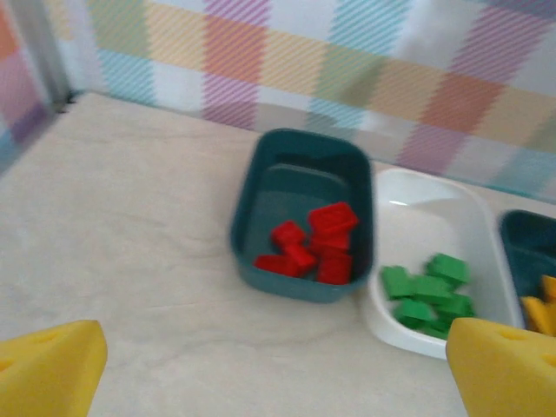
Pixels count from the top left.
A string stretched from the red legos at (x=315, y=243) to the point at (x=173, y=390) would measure 9 inches.
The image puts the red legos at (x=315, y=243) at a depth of 16 inches.
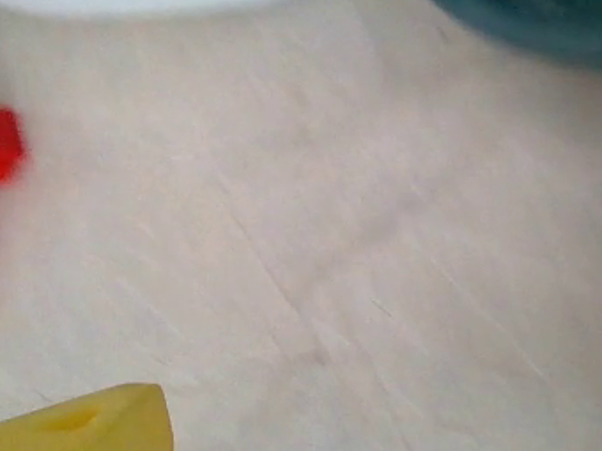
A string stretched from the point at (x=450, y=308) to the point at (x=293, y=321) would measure 2 inches.
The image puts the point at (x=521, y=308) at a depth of 7 inches.
